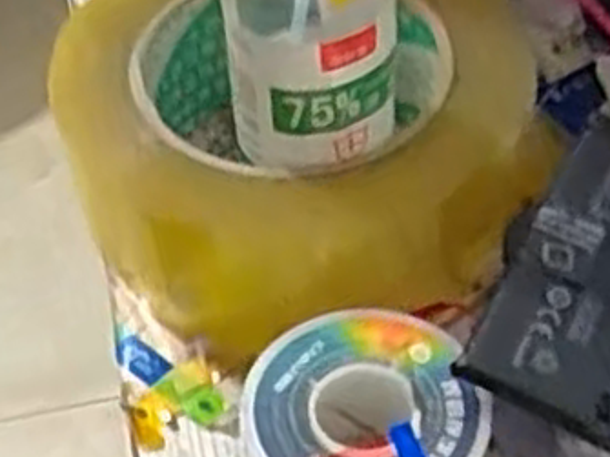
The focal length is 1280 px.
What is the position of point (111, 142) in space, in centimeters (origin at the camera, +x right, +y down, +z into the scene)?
(-5.1, -2.2, 33.3)

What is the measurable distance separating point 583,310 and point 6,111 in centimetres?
132.0

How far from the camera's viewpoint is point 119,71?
0.343 metres

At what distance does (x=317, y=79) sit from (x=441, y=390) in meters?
0.075

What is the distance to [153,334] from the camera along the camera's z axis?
332 mm

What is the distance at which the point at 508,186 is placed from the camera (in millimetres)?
322

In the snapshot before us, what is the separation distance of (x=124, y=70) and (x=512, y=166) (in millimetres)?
105

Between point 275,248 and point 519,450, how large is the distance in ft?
0.251

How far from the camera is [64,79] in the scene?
0.353 metres

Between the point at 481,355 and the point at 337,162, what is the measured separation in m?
0.064

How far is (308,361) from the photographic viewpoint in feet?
0.948

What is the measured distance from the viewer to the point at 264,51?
11.41 inches

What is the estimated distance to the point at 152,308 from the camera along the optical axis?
13.28 inches

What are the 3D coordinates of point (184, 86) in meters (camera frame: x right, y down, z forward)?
(-0.035, -0.041, 0.373)

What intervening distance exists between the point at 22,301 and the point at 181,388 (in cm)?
103.0

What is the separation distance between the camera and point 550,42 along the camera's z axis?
1.275 ft

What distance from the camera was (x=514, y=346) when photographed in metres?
0.276

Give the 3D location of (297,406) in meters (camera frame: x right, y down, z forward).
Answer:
(-0.002, 0.039, 0.281)
